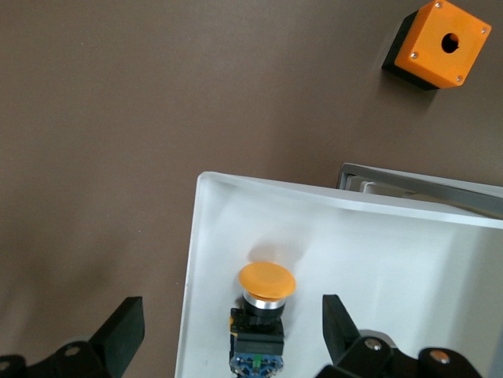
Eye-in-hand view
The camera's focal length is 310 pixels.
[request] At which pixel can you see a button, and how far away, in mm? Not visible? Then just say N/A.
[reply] (266,293), 194 mm
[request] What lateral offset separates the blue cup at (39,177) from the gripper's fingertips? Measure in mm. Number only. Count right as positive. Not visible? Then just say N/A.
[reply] N/A
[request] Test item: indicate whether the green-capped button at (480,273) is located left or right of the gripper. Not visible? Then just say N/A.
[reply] N/A
